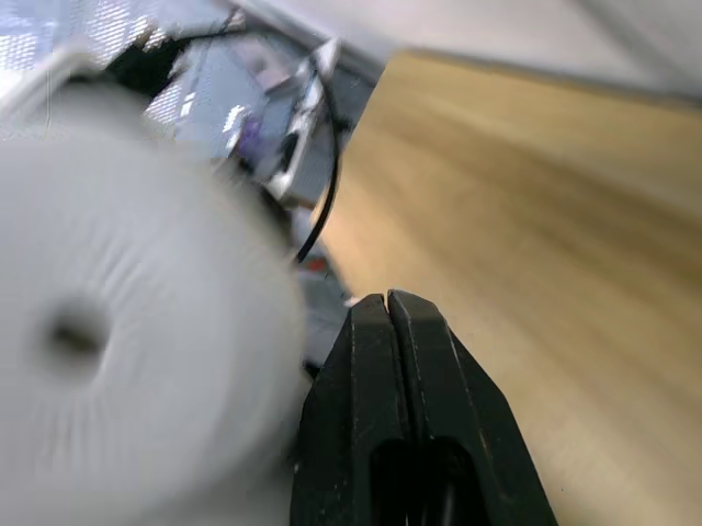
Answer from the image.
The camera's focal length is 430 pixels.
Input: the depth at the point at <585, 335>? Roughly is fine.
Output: 27cm, roughly.
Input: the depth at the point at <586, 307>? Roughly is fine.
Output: 28cm, roughly.
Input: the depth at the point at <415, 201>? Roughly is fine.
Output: 48cm, roughly.
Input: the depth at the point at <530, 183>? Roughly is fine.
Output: 35cm, roughly.
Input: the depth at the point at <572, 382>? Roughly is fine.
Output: 27cm, roughly.
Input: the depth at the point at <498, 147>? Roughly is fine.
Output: 39cm, roughly.
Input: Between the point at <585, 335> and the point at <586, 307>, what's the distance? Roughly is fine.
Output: I get 2cm.
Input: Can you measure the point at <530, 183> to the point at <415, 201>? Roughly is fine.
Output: roughly 15cm
